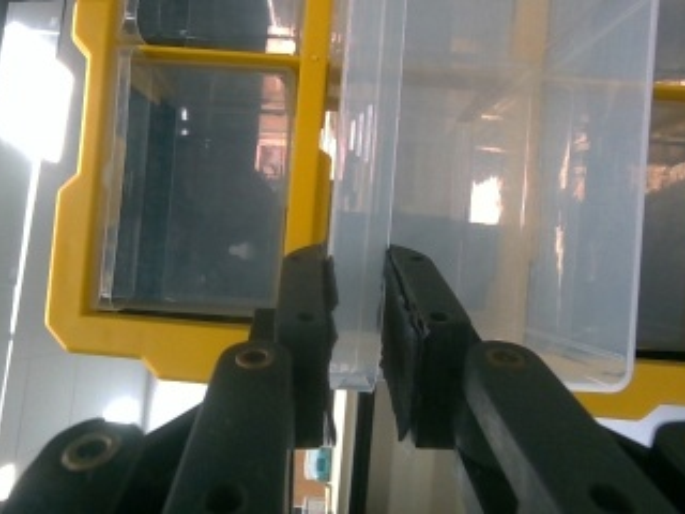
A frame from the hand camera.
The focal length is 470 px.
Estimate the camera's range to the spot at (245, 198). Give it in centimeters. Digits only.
20.8
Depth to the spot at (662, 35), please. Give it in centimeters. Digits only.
22.4
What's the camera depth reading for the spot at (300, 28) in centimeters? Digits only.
20.8
